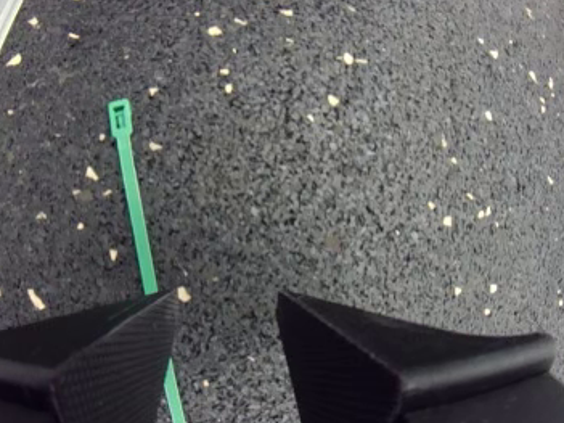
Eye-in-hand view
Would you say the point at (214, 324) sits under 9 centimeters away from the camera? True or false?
False.
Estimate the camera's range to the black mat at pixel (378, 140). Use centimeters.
That's 14.4 centimeters.
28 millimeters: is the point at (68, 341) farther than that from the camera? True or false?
True.
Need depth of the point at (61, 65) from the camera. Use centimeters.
The depth is 12.4 centimeters.
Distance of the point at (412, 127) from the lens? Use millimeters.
147 millimeters from the camera.
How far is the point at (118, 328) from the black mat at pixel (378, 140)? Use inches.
~4.6 inches
